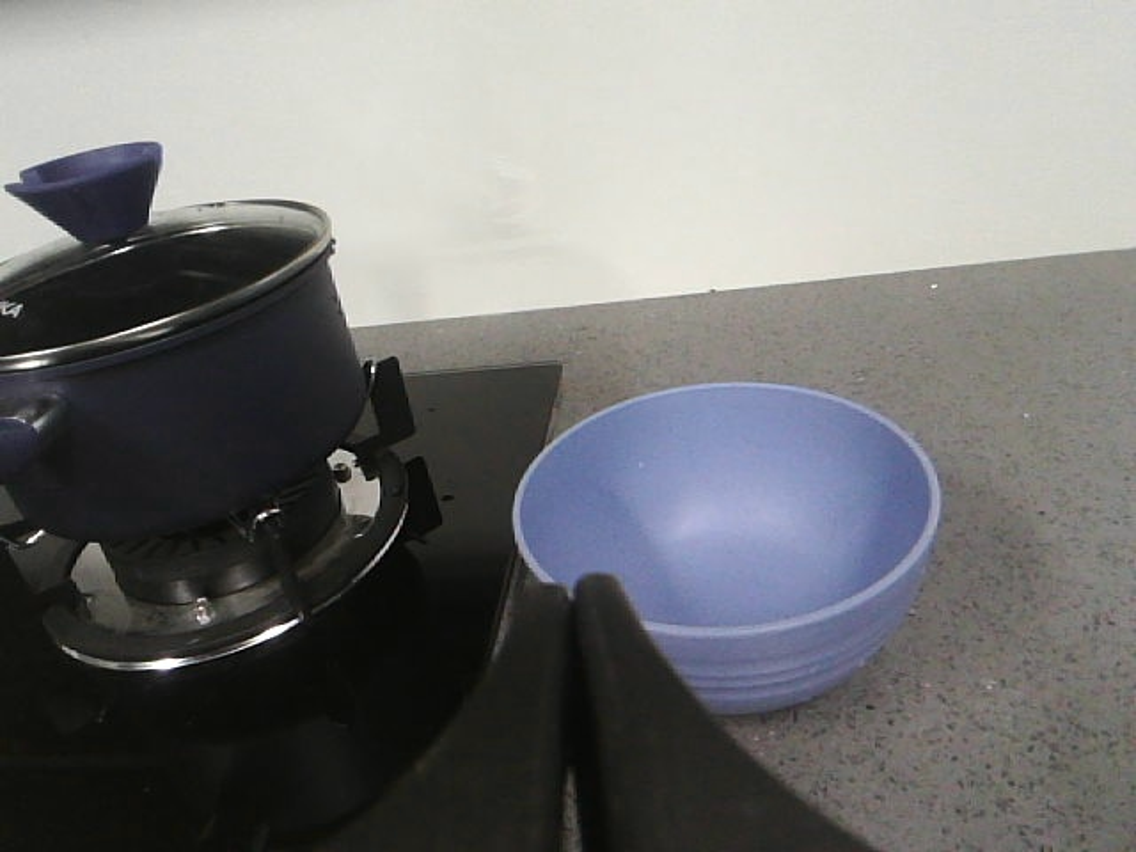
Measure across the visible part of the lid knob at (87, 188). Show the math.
Actual size ≈ 4.0 cm
Endpoints: (80, 153), (98, 242)
Apparent size = √((98 - 80)² + (242 - 153)²) = 91 px
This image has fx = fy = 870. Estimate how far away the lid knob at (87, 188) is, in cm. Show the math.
Depth = focal length × actual size / apparent size = 870 × 4.0 / 91 = 38.2 cm
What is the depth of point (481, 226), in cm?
63.6
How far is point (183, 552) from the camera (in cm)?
38.7
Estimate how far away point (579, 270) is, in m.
0.653
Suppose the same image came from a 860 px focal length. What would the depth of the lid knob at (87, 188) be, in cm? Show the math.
Depth = focal length × actual size / apparent size = 860 × 4.0 / 91 = 37.8 cm
